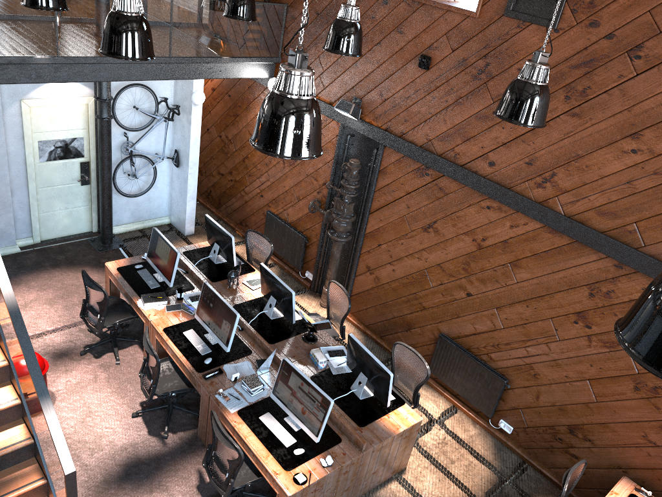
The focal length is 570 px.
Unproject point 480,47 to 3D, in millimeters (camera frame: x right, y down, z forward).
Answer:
(1576, -2122, 6062)

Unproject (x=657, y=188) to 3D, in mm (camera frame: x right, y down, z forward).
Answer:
(2893, -530, 5086)

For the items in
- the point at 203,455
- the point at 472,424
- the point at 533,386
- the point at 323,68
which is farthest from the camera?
the point at 323,68

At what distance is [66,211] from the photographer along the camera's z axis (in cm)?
900

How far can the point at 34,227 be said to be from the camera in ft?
28.7

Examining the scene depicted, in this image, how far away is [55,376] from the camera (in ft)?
21.6

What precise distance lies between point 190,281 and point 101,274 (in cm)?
189

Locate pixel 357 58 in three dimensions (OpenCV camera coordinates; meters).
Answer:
(0.34, -2.44, 7.37)

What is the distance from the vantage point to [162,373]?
20.6ft

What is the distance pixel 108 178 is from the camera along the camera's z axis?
8.62 metres

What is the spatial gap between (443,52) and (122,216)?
5.89 m

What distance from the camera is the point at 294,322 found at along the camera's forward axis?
22.5ft

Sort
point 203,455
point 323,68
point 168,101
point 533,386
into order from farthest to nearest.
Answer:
point 168,101
point 323,68
point 533,386
point 203,455

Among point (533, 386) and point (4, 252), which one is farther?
point (4, 252)

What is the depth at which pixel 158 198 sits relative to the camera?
9.83 m

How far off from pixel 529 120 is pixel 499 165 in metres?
1.53

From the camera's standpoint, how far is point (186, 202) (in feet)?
31.4

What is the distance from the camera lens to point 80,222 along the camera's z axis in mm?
9242

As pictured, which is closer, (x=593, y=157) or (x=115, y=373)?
(x=593, y=157)

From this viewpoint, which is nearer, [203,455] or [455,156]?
[203,455]

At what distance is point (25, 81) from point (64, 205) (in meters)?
2.87

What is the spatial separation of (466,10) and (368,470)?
4839 mm

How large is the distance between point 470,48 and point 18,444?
18.7 feet
